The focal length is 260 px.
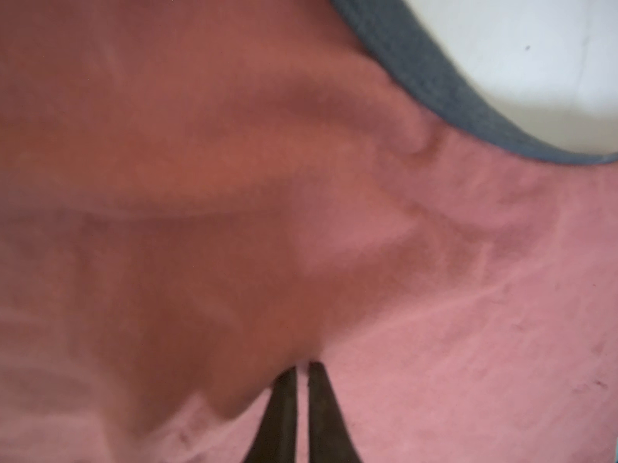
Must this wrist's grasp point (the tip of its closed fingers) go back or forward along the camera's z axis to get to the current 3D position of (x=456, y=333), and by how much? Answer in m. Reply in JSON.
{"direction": "forward", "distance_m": 0.037}

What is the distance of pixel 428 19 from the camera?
0.077m

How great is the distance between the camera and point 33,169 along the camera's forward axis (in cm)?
5.9

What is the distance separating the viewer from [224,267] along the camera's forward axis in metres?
0.084

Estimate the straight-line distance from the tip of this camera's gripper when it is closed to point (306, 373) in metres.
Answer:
0.004

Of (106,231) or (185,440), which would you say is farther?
(185,440)

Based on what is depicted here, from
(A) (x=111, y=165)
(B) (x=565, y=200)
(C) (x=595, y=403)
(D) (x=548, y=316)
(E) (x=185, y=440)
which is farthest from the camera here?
(C) (x=595, y=403)

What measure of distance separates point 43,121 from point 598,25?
18.0 centimetres

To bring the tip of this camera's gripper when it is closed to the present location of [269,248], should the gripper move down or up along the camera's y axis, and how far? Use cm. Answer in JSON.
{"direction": "up", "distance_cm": 4.5}

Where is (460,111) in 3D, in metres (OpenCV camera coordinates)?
(0.054, -0.040, 0.093)

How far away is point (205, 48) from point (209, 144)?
0.022m

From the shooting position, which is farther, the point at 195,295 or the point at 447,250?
the point at 447,250

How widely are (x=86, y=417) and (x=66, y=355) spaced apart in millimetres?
23

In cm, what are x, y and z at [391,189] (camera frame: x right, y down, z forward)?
(3.0, -1.4, 9.5)

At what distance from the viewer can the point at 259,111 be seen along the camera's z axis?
7.4 cm

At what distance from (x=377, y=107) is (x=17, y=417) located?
0.137 m

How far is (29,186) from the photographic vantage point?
0.060 metres

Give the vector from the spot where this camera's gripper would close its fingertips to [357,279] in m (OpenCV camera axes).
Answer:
(0.021, -0.032, 0.006)

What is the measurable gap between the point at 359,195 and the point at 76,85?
0.269ft

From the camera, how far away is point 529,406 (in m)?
0.198

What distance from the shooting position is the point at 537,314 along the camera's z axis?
156 millimetres

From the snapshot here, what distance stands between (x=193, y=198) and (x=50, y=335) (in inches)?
2.06

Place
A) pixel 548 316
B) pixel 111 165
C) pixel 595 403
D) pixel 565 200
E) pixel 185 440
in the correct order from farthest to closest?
pixel 595 403 → pixel 548 316 → pixel 565 200 → pixel 185 440 → pixel 111 165

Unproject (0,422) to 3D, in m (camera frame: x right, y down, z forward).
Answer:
(-0.086, 0.050, 0.070)

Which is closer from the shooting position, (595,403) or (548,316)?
(548,316)

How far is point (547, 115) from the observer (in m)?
0.103

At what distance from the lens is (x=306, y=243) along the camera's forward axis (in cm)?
9.2
